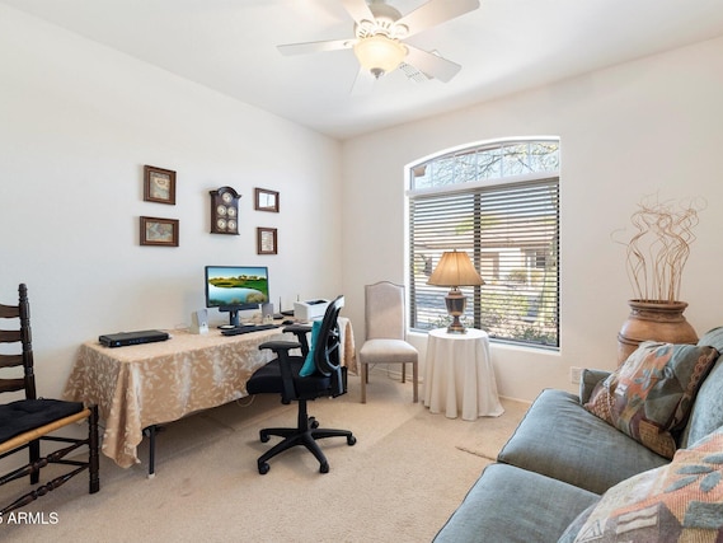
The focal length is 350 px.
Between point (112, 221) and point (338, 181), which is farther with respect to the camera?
point (338, 181)

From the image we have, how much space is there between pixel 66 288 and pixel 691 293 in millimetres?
4188

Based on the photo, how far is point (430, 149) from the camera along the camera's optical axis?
3.58 m

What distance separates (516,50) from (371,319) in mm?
2559

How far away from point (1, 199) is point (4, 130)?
40 cm

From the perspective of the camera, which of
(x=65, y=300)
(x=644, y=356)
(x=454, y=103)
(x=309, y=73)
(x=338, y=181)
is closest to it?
(x=644, y=356)

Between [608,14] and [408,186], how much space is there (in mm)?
2121

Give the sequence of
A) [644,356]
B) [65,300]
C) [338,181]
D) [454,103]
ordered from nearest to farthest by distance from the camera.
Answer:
[644,356], [65,300], [454,103], [338,181]

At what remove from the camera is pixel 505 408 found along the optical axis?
2.92 m

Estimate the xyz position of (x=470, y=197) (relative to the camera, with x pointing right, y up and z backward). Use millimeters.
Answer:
(1103, 743, -3484)

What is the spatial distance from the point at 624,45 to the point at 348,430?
10.9 ft

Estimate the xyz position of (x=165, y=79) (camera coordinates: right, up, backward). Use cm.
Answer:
(-151, 149, -277)

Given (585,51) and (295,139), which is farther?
(295,139)

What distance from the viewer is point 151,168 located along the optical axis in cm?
268

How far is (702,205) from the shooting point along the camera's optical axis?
2313mm

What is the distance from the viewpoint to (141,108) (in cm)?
265

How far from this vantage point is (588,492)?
1118 millimetres

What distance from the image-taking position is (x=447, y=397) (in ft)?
9.06

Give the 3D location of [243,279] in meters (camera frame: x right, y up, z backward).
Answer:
(-0.98, -0.06, -2.96)

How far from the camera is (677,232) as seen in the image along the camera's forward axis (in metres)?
2.40

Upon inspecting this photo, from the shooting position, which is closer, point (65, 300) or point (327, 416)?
point (65, 300)

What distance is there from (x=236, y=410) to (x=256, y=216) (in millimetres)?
1747

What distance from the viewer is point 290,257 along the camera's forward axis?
3.73 m
